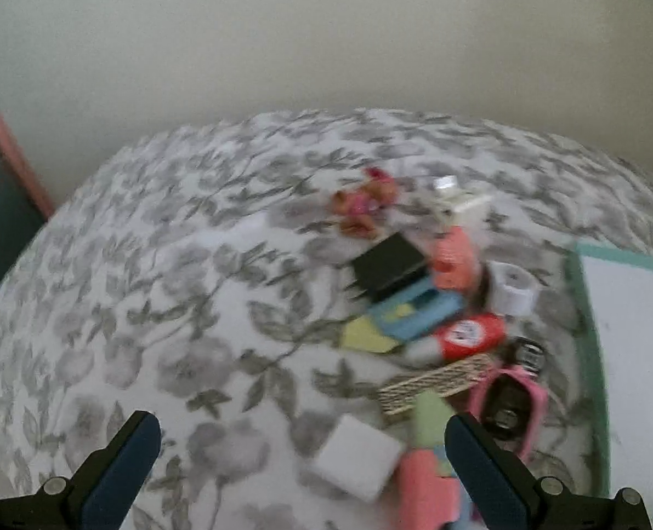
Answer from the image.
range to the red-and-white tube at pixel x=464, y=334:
0.216 m
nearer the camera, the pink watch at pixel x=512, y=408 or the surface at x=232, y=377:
The pink watch at pixel x=512, y=408
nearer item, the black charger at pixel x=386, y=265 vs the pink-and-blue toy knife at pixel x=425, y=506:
The pink-and-blue toy knife
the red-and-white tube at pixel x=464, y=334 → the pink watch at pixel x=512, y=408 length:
0.062 m
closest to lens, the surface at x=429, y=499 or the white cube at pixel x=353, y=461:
The surface at x=429, y=499
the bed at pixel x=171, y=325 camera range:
0.284 m
